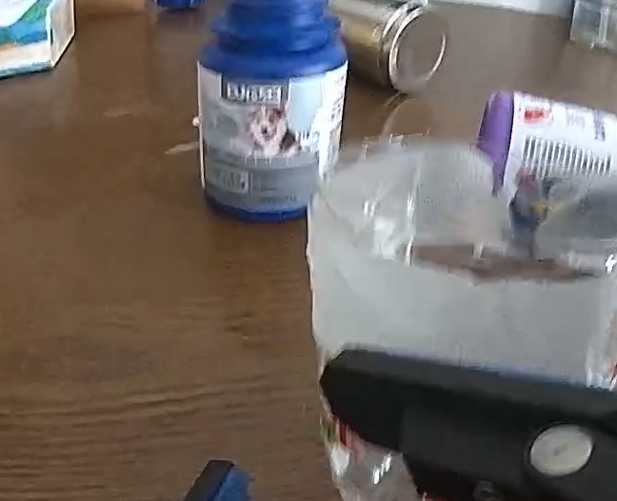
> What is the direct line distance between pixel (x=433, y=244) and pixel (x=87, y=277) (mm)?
170mm.
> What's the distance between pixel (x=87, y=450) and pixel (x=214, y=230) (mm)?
117mm.
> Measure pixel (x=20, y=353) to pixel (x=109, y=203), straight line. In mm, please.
97mm.
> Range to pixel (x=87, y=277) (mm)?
226mm.
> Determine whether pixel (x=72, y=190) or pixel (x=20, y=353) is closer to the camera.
Pixel (x=20, y=353).
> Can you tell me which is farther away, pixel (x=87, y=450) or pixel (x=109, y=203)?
Pixel (x=109, y=203).
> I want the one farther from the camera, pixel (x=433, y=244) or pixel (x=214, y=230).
Pixel (x=214, y=230).
